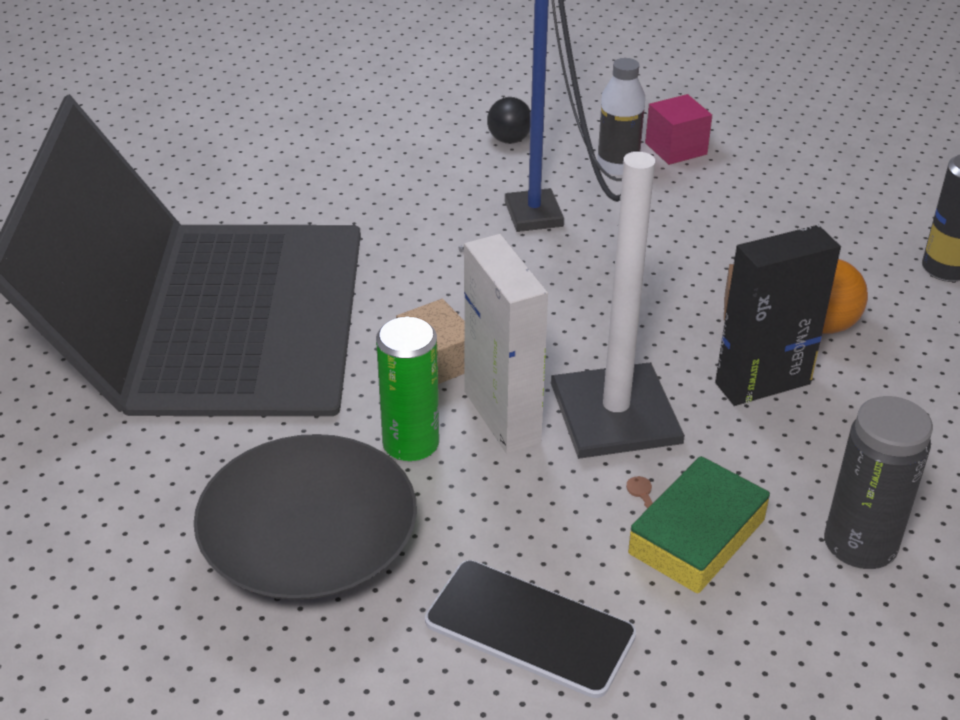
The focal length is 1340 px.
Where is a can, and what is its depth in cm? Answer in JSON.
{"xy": [408, 389], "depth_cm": 116.3}
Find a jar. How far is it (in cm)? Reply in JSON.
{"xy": [878, 481], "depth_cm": 105.9}
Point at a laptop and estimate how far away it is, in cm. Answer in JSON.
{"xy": [174, 290], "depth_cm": 140.1}
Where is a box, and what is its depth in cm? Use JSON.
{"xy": [504, 342], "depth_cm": 115.7}
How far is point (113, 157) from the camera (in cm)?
141.9
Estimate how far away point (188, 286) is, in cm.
140.6
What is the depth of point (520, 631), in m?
1.070
